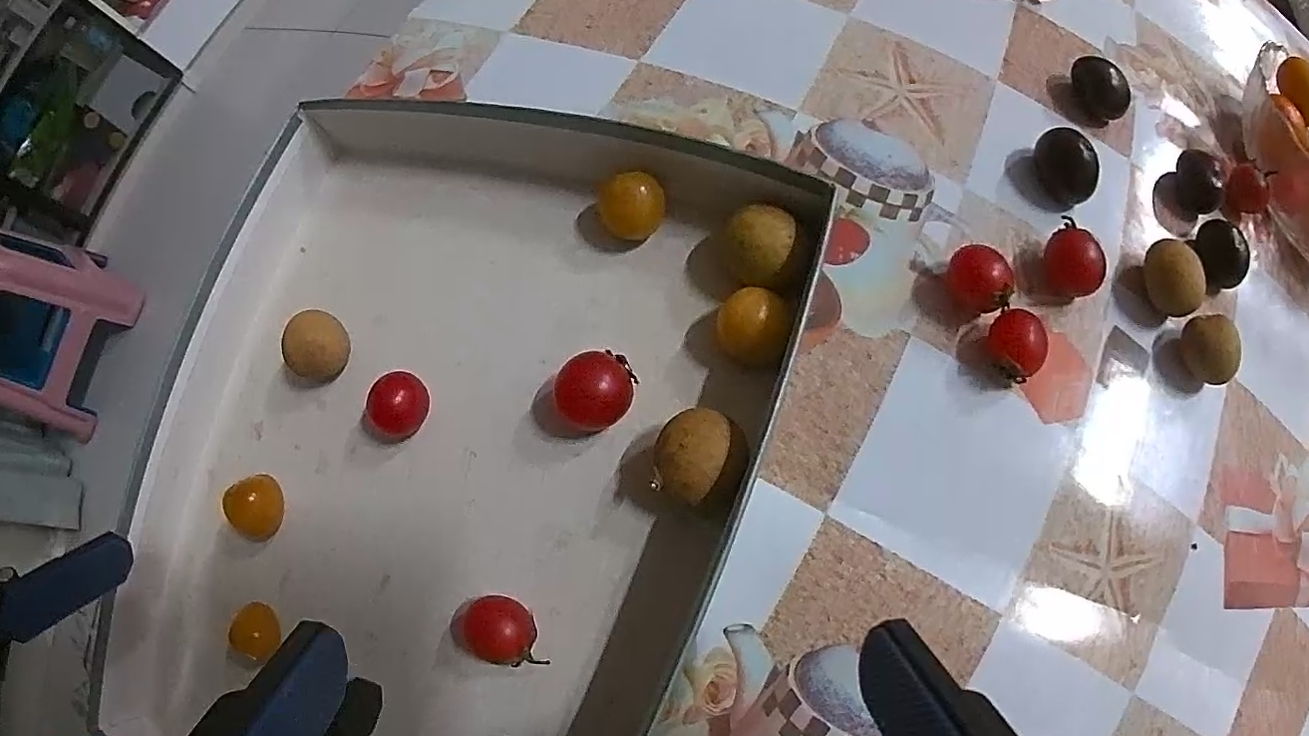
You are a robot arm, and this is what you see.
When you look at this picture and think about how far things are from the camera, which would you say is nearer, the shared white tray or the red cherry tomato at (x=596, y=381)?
red cherry tomato

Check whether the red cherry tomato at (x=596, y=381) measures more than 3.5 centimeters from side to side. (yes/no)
no

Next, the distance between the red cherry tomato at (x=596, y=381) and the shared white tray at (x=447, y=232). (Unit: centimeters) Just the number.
9

